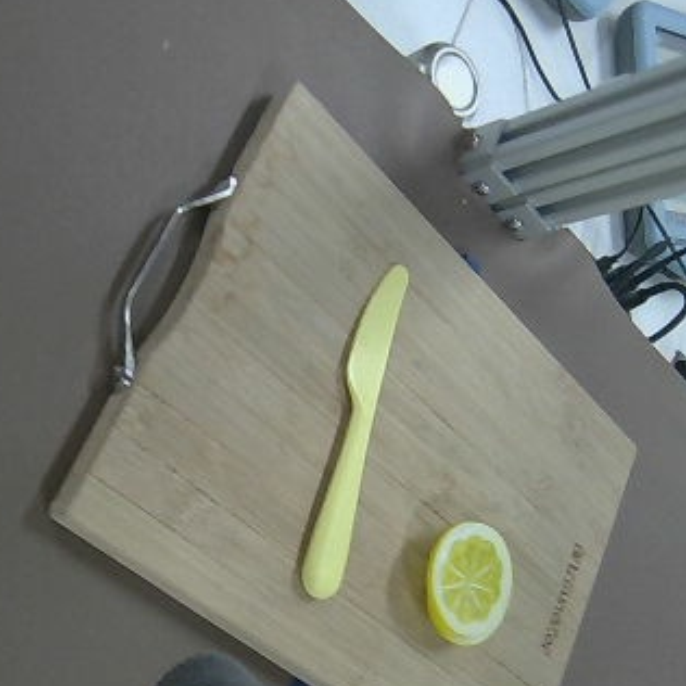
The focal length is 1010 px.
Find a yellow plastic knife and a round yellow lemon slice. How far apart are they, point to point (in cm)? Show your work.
Yellow plastic knife: at (324, 565), depth ≈ 46.3 cm
Round yellow lemon slice: at (467, 561), depth ≈ 50.6 cm
Difference in the image plane ≈ 7.6 cm
Depth difference = 50.6 − 46.3 = 4.3 cm
Total distance = √(difference in the image plane² + depth difference²) = √(7.6² + 4.3²) = 8.7 cm
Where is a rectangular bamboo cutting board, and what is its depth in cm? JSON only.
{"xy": [198, 474], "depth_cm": 43.2}
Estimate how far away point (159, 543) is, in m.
0.42
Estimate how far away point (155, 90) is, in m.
0.44
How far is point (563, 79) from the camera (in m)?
0.78
